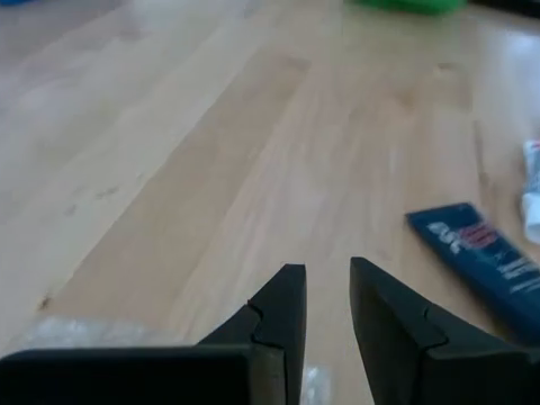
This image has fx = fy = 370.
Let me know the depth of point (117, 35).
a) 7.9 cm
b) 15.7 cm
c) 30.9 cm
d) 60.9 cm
c
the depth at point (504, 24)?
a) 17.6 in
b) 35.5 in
a
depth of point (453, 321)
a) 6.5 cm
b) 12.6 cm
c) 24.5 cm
a
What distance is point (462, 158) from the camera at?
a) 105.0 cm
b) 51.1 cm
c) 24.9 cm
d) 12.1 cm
c
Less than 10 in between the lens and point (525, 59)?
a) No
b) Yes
a
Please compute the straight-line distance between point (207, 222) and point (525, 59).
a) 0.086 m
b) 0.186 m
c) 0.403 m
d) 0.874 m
c
